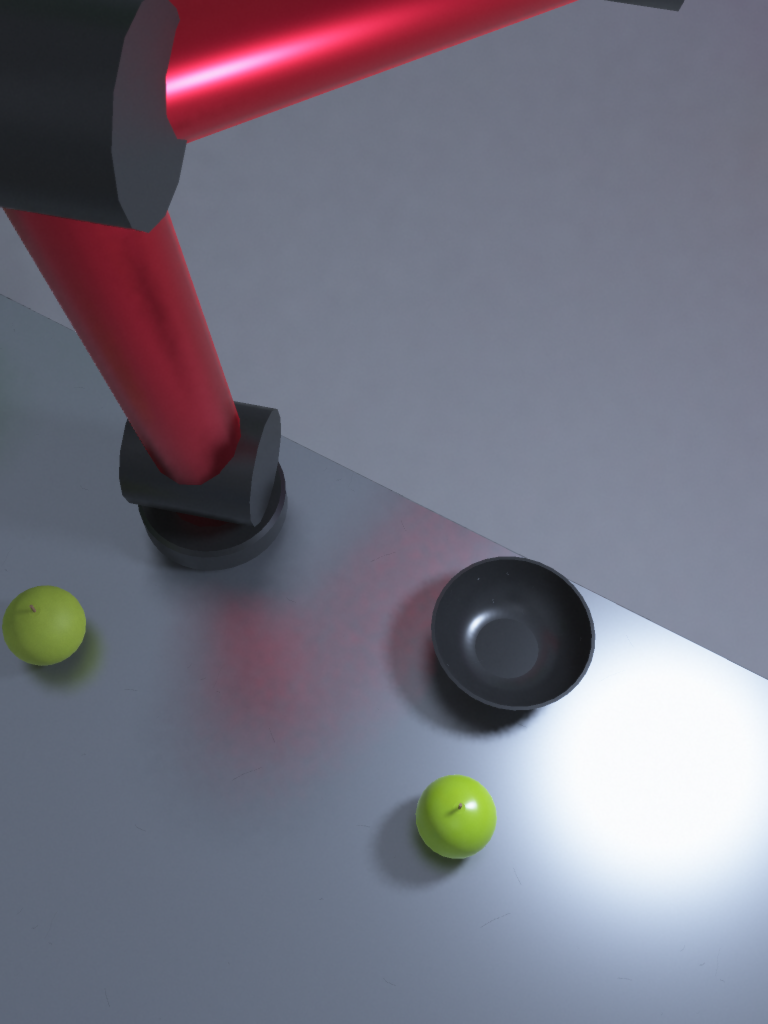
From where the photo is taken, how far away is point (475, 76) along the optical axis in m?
2.33

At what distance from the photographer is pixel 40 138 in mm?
428

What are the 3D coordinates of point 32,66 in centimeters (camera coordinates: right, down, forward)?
(-14.3, -18.1, 41.9)

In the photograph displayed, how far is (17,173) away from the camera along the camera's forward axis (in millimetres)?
442

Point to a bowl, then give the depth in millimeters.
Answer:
[513,633], 908 millimeters

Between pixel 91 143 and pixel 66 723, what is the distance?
567 millimetres

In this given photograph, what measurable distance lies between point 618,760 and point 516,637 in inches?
5.26

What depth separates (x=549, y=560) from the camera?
5.766ft

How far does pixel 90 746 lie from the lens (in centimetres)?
85.5

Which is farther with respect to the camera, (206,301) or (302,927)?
(206,301)

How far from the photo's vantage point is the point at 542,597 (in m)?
0.91

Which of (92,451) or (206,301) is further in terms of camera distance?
(206,301)

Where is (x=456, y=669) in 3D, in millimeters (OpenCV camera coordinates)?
(62, 134, 875)

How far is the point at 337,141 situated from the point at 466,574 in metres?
1.59

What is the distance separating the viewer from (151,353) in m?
0.63

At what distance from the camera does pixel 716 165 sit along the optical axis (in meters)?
2.21

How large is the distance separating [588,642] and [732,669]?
0.14 meters

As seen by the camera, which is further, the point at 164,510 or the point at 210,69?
the point at 164,510
